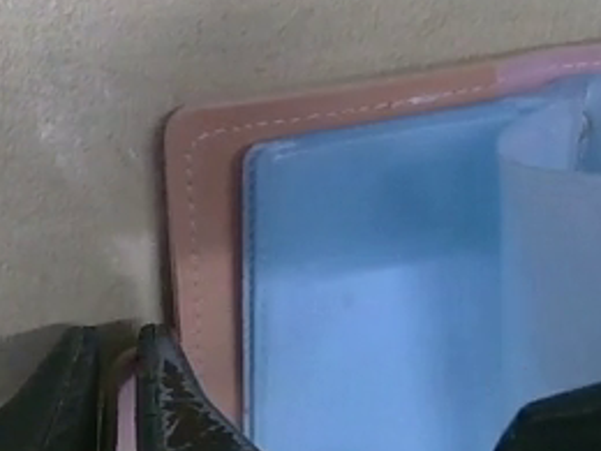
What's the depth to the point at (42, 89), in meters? 0.127 meters
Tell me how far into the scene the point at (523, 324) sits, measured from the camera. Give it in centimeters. 17.1 centimeters
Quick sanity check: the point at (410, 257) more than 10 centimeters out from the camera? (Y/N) Y
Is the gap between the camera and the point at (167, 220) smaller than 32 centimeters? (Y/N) Y
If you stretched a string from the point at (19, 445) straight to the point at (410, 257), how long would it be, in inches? 3.6 inches
